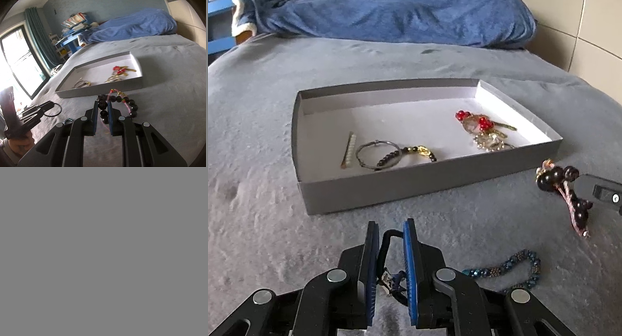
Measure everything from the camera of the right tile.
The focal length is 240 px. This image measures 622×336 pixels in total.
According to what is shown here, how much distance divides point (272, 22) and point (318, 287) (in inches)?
41.69

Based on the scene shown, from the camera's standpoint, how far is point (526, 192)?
0.752 ft

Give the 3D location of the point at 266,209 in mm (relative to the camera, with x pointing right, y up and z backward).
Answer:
(-124, -35, -176)

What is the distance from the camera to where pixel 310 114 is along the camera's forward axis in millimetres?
304

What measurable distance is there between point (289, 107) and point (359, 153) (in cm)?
16.6

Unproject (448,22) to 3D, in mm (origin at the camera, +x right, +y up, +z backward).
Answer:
(162, 641, -938)

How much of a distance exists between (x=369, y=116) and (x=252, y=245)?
219 millimetres

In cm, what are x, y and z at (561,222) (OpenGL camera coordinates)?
(14.2, -5.2, -20.0)

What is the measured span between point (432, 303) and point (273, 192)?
183 mm

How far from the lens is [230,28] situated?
3.905ft

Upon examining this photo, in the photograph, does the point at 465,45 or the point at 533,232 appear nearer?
the point at 533,232

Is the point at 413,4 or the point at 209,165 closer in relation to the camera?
the point at 209,165

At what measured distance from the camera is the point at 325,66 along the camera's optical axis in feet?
1.63

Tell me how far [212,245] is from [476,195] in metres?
0.23

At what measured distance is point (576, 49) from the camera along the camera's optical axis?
48.04 inches

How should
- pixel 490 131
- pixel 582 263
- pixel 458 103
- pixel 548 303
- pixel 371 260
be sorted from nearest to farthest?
1. pixel 371 260
2. pixel 548 303
3. pixel 582 263
4. pixel 490 131
5. pixel 458 103

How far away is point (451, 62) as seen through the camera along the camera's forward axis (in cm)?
61.0

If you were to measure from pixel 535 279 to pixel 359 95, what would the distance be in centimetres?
30.0

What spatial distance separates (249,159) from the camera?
8.74 inches

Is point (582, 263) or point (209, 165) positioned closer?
point (582, 263)

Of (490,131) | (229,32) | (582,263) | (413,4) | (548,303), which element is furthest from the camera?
(229,32)

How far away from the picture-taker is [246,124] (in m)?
0.27

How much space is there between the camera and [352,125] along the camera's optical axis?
291 mm
